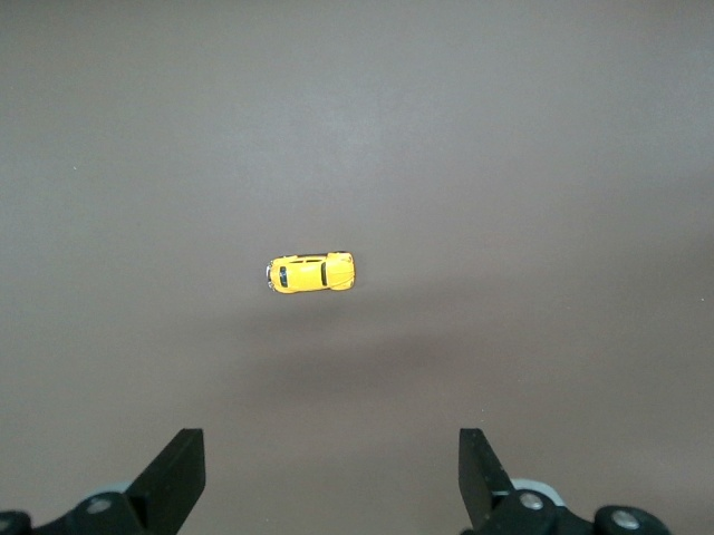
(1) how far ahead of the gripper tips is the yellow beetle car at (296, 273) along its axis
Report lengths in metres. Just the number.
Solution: 0.37
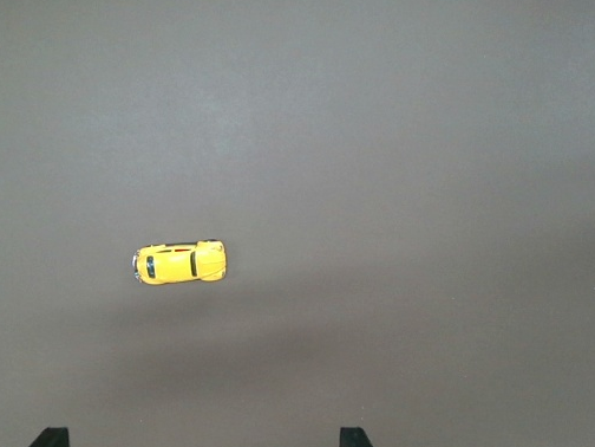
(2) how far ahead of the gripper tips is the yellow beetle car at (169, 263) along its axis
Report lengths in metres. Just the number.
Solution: 0.37
